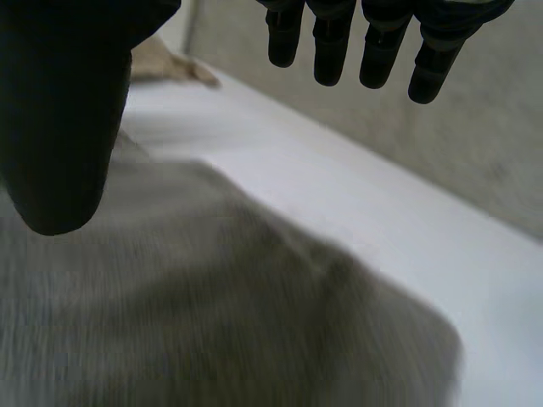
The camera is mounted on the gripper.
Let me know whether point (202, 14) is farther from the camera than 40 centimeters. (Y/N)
Y.
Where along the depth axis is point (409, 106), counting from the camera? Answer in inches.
23.9 inches.
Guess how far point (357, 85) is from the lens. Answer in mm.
652 millimeters.
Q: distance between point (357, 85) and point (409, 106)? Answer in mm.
108 millimeters.
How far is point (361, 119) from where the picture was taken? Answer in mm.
664 millimeters.
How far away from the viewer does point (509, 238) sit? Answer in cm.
50.9 centimeters.
